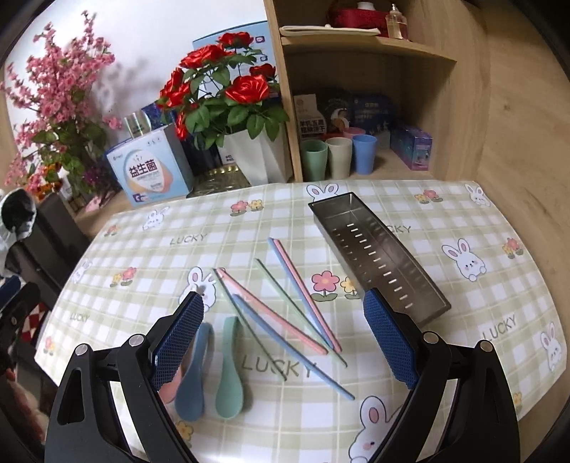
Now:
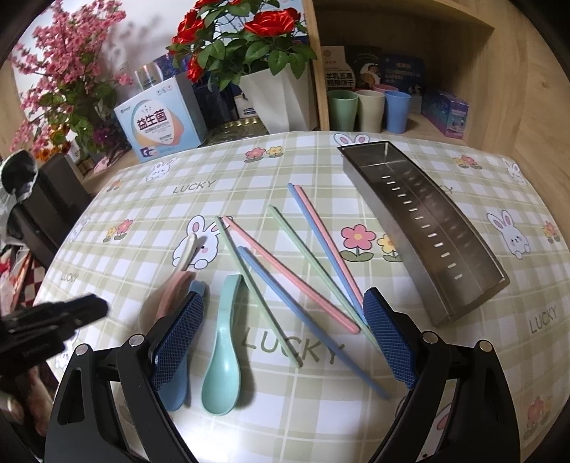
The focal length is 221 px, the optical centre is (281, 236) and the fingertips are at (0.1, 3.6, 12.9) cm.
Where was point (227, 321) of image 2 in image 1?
[229, 351]
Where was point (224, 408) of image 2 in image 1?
[233, 413]
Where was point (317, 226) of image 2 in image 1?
[292, 274]
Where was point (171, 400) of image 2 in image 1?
[188, 411]
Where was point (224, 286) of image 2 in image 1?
[224, 326]
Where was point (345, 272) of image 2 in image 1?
[314, 310]
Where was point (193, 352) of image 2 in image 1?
[206, 376]
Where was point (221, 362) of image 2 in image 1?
[228, 381]
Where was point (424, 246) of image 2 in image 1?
[380, 284]
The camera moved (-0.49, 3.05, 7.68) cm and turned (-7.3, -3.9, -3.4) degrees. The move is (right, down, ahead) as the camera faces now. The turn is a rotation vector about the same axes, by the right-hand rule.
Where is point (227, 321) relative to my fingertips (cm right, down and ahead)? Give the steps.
Match in image 1: (229, 351)
Lens distortion: too large to triangulate
Depth ≈ 18.9 cm
Right of the camera ≈ -5.0 cm
Down from the camera ≈ 7.8 cm
Offset = (right, down, depth) - fingertips = (-5.0, 7.8, 18.9) - (0.1, 3.6, 12.9) = (-5.1, 4.2, 6.0) cm
Between the fingers? no
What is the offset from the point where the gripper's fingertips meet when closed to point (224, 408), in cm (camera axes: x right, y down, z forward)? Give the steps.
Match in image 1: (233, 413)
Lens distortion: too large to triangulate
Depth ≈ 13.4 cm
Right of the camera ≈ -4.6 cm
Down from the camera ≈ 13.9 cm
Offset = (right, down, depth) - fingertips = (-4.6, 13.9, 13.4) - (0.1, 3.6, 12.9) = (-4.7, 10.3, 0.5) cm
Between the fingers? no
